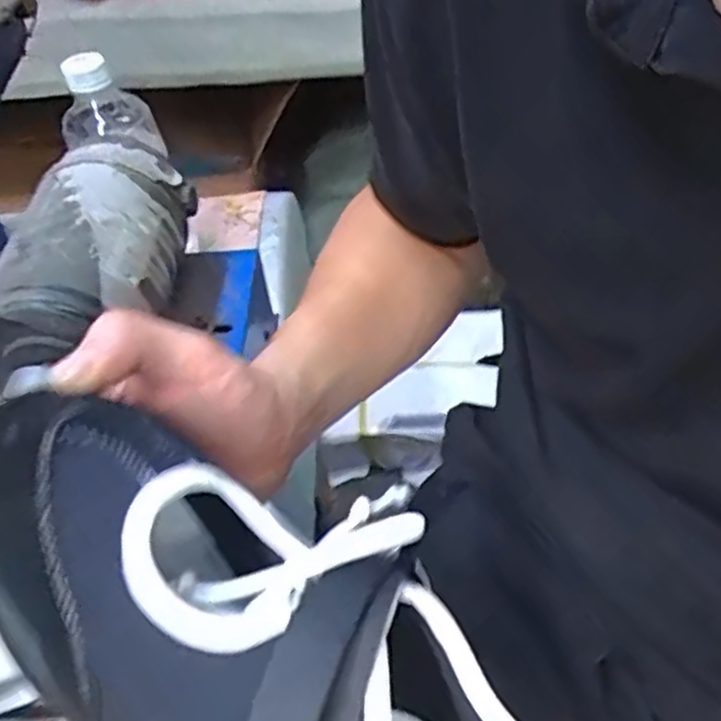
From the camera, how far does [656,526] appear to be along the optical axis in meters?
0.36

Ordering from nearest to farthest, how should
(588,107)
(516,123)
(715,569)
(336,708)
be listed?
(336,708)
(588,107)
(516,123)
(715,569)

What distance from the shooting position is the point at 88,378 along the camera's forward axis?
0.25 m

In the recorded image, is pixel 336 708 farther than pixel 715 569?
No

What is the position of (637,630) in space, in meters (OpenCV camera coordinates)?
(0.144, 0.140, 0.366)

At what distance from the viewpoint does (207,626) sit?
203mm

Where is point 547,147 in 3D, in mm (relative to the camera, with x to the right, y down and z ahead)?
(70, -80, 261)

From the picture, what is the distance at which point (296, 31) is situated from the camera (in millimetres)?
1133

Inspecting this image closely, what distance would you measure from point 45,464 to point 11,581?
0.03 meters

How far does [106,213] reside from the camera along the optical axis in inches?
15.44

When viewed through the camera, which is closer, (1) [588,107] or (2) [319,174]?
(1) [588,107]

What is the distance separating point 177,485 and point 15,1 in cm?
48.0

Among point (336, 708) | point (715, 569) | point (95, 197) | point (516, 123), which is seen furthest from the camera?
point (95, 197)

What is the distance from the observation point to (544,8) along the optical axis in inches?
9.34

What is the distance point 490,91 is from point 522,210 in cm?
4.8

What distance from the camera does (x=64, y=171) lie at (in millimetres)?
410

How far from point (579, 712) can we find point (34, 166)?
0.83m

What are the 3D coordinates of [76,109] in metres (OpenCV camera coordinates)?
(-0.211, -0.187, 0.539)

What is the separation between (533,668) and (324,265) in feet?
0.83

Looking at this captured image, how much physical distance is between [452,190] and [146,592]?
23.5 centimetres

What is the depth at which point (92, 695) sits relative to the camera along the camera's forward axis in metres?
0.21

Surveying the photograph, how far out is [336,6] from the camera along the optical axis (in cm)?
119.1

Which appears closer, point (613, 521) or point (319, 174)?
point (613, 521)
